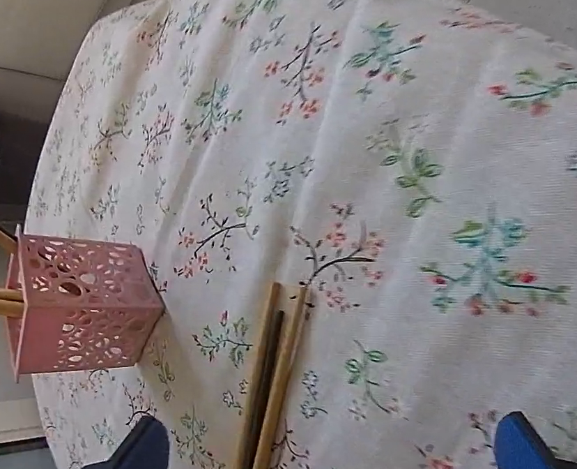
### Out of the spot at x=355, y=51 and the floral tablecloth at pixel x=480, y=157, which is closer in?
The floral tablecloth at pixel x=480, y=157 is closer.

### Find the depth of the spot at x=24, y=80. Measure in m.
Roughly 1.025 metres from the viewpoint.

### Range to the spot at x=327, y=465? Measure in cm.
About 18.9 centimetres.

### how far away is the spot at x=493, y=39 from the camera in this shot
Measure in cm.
16.1 centimetres from the camera.

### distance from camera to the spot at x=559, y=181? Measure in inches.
Roughly 5.4 inches.

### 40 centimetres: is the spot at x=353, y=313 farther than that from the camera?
No.

